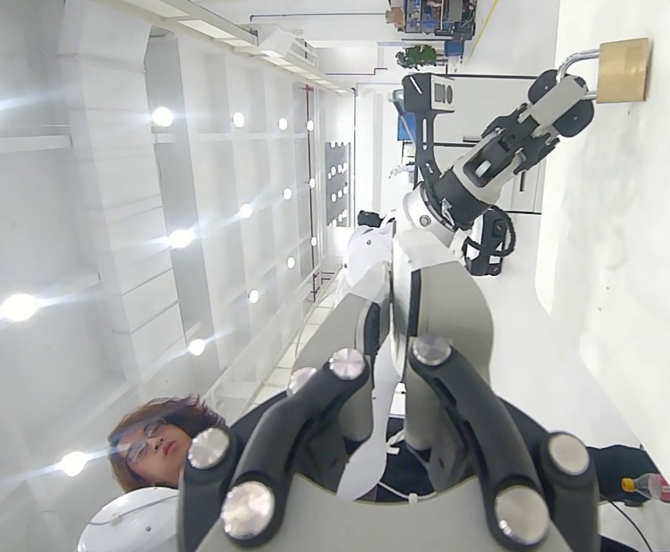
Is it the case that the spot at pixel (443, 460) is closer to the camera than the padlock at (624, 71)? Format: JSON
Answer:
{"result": true}
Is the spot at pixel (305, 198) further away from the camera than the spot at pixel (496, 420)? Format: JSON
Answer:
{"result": true}
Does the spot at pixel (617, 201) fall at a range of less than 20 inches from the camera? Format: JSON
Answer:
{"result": true}
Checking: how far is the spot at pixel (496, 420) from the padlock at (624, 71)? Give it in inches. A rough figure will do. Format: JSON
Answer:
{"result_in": 12}
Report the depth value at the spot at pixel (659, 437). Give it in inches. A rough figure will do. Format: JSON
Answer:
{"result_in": 9}
